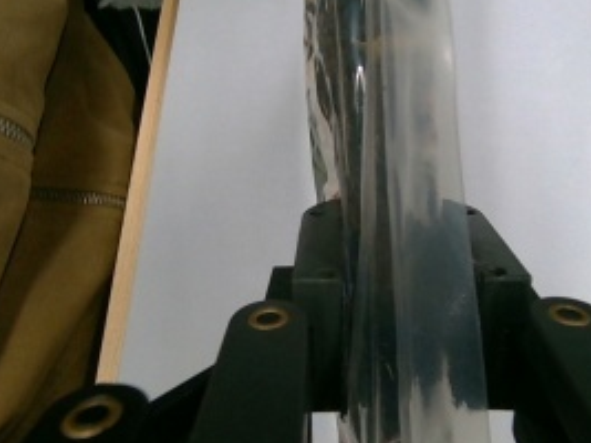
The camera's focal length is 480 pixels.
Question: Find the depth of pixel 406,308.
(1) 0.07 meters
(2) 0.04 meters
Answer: 1

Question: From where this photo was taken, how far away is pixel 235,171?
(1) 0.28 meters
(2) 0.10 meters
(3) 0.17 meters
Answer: 1

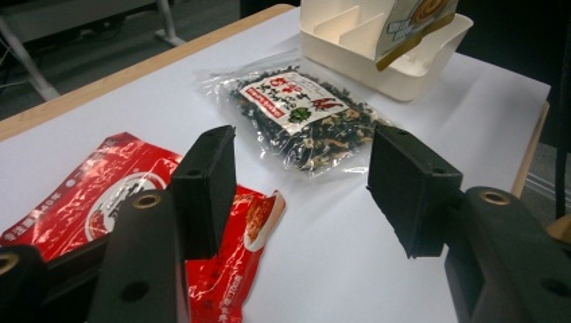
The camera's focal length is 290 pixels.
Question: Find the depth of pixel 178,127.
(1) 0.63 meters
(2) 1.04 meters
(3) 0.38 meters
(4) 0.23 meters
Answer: 3

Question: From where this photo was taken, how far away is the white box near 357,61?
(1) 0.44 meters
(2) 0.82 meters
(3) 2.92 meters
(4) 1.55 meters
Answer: 1

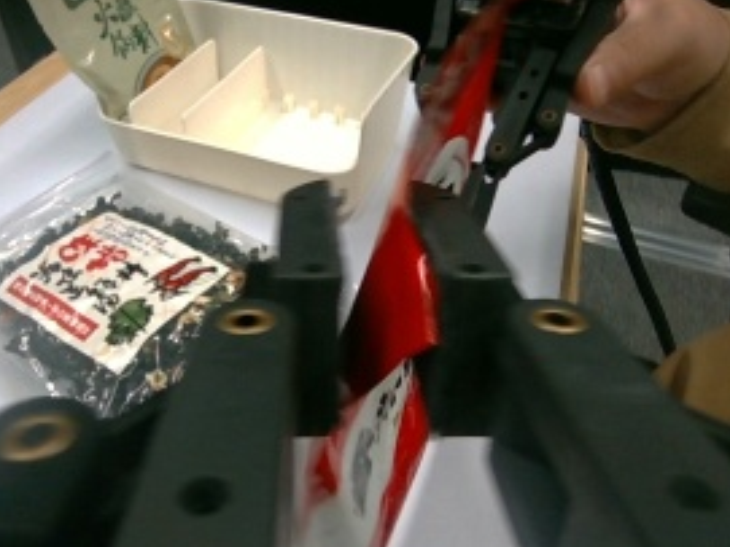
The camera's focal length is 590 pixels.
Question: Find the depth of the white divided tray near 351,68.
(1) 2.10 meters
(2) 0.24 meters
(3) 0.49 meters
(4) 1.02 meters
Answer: 3

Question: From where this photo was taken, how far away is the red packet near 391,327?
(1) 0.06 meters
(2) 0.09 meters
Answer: 2

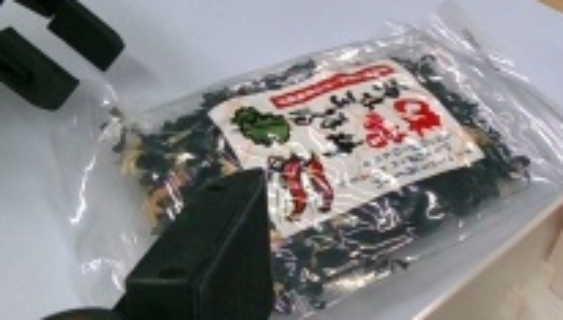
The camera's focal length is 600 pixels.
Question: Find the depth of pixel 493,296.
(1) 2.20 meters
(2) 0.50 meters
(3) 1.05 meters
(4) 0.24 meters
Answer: 4

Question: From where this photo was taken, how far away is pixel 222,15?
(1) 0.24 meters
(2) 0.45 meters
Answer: 2

